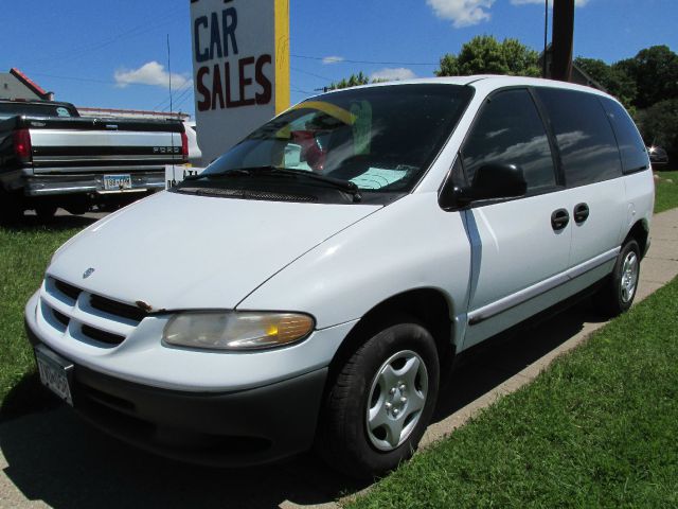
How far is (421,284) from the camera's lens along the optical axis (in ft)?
8.14

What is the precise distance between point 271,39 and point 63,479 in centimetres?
415

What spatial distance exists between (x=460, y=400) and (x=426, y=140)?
4.91 ft

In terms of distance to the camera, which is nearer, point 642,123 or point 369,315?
point 369,315

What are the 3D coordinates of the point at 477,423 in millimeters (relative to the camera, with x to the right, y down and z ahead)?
(693, 846, 2973)

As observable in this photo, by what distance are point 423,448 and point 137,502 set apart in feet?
4.26

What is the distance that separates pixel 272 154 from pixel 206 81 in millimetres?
3379

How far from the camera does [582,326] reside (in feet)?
15.5

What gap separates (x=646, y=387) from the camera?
3.34m

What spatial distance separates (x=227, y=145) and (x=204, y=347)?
4.53 m

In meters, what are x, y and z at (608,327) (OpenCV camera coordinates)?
(2.05, 0.55, 4.52)

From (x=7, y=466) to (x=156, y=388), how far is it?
48.3 inches

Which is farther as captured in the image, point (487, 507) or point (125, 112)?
point (125, 112)

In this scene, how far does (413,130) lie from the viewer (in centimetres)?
297

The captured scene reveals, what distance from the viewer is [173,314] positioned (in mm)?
2094

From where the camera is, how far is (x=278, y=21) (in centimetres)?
543

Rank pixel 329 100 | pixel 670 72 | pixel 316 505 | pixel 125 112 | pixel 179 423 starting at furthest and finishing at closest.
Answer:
1. pixel 670 72
2. pixel 125 112
3. pixel 329 100
4. pixel 316 505
5. pixel 179 423

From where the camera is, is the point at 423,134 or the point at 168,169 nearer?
the point at 423,134

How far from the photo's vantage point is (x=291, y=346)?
206 cm

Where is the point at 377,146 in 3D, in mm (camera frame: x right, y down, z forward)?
(193, -537, 2963)

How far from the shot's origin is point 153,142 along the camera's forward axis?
8594 mm

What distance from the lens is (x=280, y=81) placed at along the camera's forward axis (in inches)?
217

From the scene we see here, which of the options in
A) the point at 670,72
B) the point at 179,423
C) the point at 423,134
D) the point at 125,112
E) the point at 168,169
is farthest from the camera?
the point at 670,72
